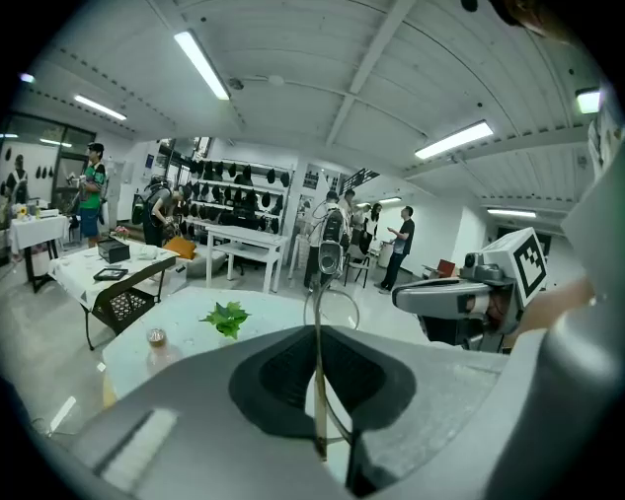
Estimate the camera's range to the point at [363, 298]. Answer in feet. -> 7.7
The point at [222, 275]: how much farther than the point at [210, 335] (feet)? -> 5.6
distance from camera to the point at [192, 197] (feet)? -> 7.4
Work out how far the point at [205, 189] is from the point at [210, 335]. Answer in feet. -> 9.4
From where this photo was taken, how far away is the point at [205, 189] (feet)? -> 7.4
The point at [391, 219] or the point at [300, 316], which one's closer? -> point at [300, 316]
